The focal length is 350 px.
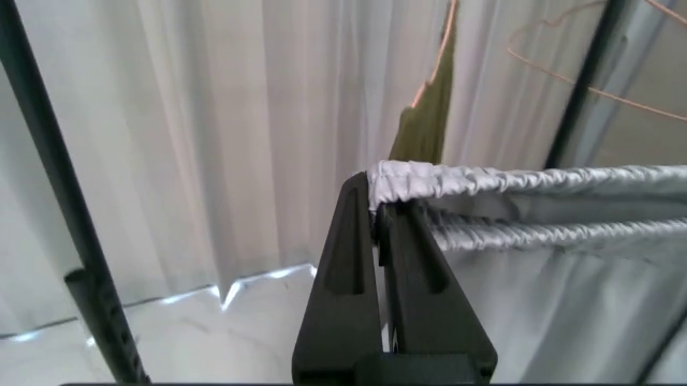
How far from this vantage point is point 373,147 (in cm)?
120.8

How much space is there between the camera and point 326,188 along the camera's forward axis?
4.166 feet

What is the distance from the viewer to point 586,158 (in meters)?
1.554

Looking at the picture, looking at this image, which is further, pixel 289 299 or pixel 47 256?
pixel 289 299

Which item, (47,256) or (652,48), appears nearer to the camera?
(47,256)

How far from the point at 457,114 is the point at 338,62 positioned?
1.773 feet

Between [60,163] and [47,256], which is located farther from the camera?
[47,256]

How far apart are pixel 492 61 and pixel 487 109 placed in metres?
0.188

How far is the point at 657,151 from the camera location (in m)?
1.306

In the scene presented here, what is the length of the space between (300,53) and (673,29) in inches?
52.83

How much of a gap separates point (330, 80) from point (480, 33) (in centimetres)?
57.1

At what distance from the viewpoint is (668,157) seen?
127.6cm

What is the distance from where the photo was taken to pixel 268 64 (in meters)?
0.993

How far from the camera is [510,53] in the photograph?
1.290m

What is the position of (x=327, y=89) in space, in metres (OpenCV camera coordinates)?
(-0.041, -0.331, 1.099)

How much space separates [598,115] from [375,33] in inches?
44.50

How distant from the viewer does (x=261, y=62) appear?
986mm

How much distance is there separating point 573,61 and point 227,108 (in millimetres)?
1398

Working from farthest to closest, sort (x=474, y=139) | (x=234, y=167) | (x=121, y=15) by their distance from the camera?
(x=474, y=139) > (x=234, y=167) > (x=121, y=15)

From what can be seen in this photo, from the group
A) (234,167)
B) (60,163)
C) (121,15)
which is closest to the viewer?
(60,163)

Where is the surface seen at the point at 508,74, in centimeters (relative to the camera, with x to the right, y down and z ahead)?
(64.6, -46.4, 133.7)

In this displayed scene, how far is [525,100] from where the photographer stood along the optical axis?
1.439m

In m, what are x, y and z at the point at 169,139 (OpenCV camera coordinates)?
(-0.493, -0.157, 0.995)
